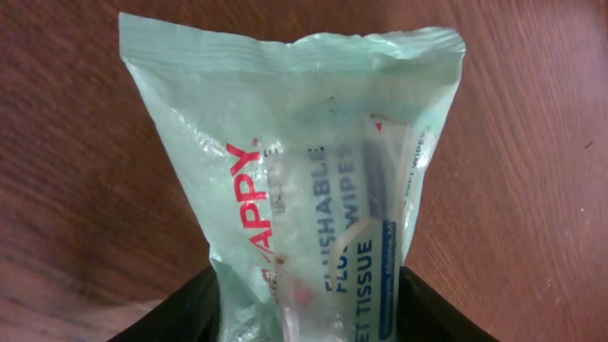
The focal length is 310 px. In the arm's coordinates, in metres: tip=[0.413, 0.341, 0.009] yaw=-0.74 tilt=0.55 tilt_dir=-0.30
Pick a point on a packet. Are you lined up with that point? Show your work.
Packet: at (298, 123)
Where the gripper would land: (300, 283)
Offset right in the image ≈ -0.004 m
Offset up in the image ≈ 0.049 m
Image right, in the arm's axes = (cos(yaw), sin(yaw)) = (cos(-0.74), sin(-0.74)) = (0.738, -0.674)
Image up, in the arm's axes = (-sin(yaw), cos(yaw)) = (0.674, 0.738)
Move = offset right × image right + offset up × image up = -0.004 × (0.738, -0.674) + 0.049 × (0.674, 0.738) = (0.030, 0.039) m
New position = tip + move = (0.413, 0.341) + (0.030, 0.039) = (0.443, 0.380) m
Length of the move = √(0.030² + 0.039²) = 0.049 m
Lined up (within 0.02 m)? 0.049 ≥ 0.02, so no
